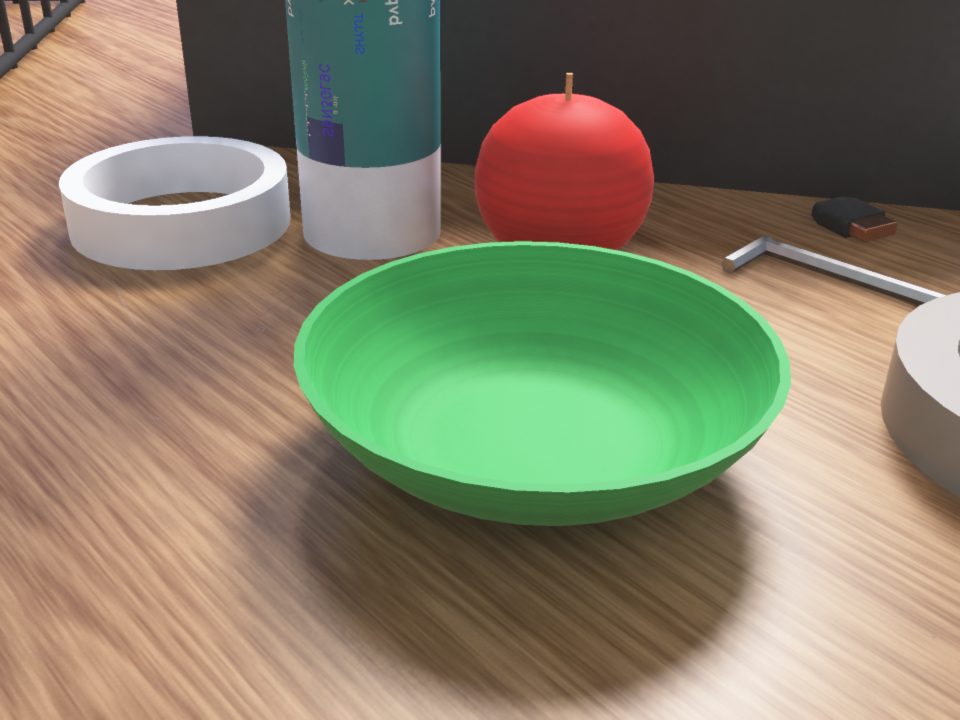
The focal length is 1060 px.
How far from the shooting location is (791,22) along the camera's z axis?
0.469 m

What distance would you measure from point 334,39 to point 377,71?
0.064ft

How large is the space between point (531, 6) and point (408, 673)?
0.344 meters

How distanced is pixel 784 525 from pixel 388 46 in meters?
0.227

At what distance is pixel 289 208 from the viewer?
471mm

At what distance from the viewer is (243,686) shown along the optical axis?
24.2 cm

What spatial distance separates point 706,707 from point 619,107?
0.333 metres

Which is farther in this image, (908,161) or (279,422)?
(908,161)

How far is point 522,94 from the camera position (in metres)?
0.513

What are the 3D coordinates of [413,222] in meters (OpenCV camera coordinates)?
(-0.028, -0.057, 0.438)

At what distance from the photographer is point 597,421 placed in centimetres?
33.0

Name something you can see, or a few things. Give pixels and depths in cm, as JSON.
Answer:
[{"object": "plug", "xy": [853, 219], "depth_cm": 46.0}, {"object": "hex key", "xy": [828, 269], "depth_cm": 42.9}]

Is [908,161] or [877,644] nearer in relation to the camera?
[877,644]

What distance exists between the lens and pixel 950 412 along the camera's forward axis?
301 mm

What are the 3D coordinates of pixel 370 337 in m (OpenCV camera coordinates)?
(-0.035, -0.007, 0.339)

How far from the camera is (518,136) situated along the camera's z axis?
401 millimetres

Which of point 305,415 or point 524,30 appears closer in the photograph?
point 305,415

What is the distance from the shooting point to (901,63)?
1.534 ft
